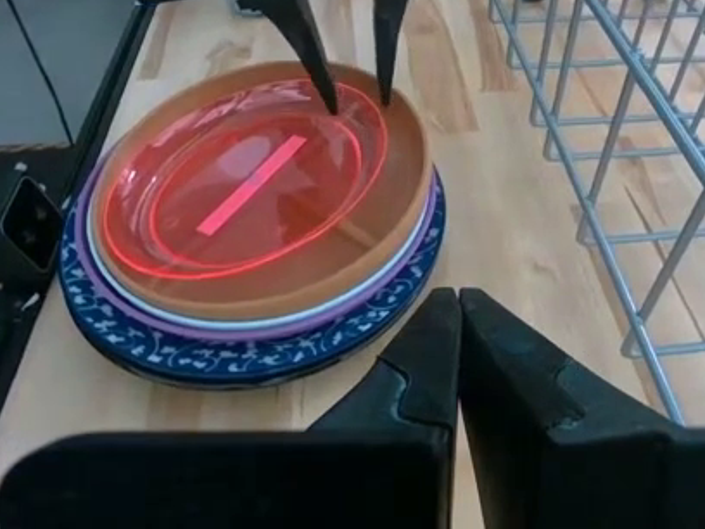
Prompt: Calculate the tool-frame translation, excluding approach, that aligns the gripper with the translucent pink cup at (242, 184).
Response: It's 11.0 cm left and 3.8 cm down in the gripper's frame.

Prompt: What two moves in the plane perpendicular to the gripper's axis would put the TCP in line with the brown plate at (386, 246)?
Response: In the gripper frame, pointing the fingers straight at the brown plate at (386, 246) calls for a shift of 2.7 cm left and 5.3 cm down.

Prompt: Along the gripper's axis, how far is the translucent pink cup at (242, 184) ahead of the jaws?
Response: 20.6 cm.

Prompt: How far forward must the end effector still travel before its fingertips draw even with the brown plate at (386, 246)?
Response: Approx. 15.3 cm.

